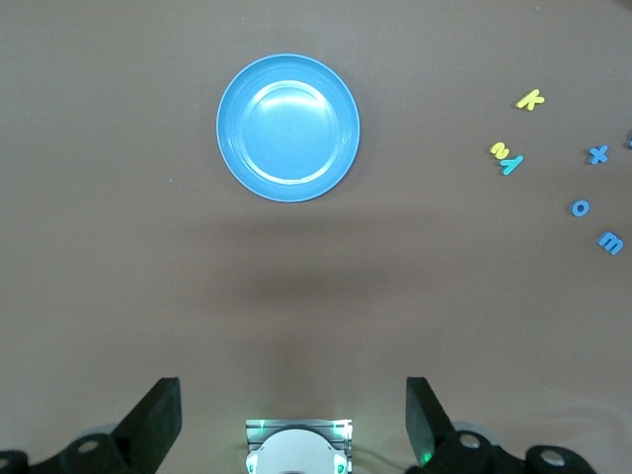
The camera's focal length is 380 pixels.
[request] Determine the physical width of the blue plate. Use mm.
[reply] 198
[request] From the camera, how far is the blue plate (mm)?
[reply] 539
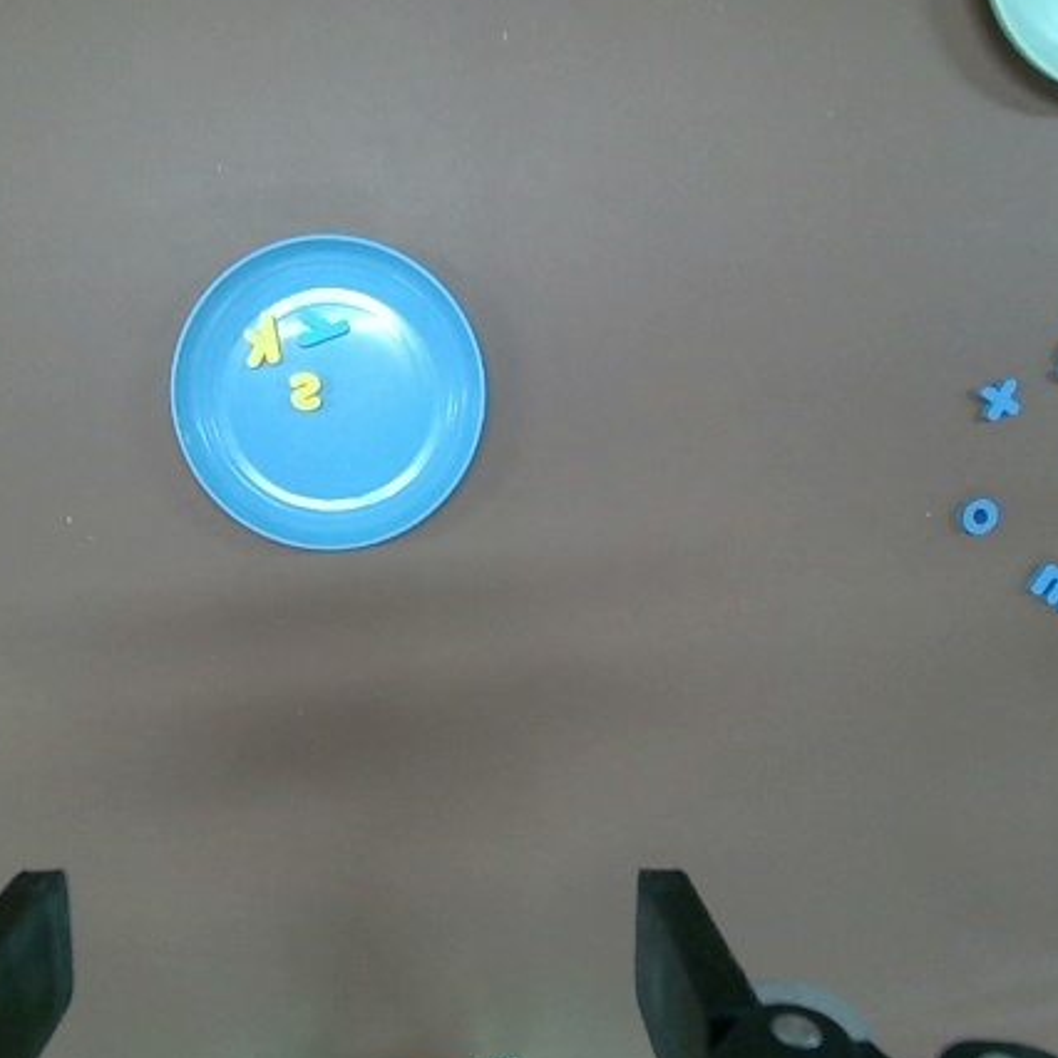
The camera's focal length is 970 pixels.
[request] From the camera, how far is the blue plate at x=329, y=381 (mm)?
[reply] 624
